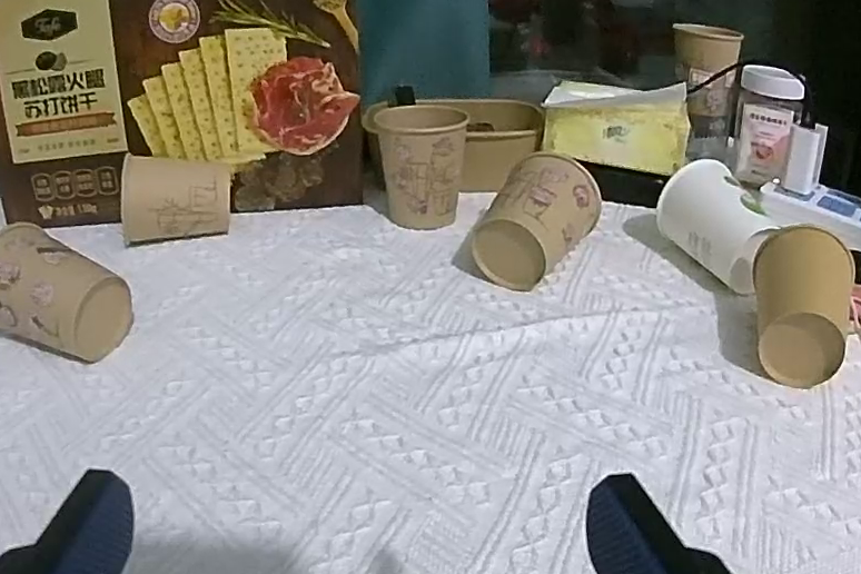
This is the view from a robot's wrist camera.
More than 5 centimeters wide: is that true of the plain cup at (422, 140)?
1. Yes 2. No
1.

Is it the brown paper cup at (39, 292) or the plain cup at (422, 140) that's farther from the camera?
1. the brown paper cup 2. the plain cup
2.

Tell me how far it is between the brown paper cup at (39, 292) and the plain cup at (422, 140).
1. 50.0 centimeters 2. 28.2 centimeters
2.

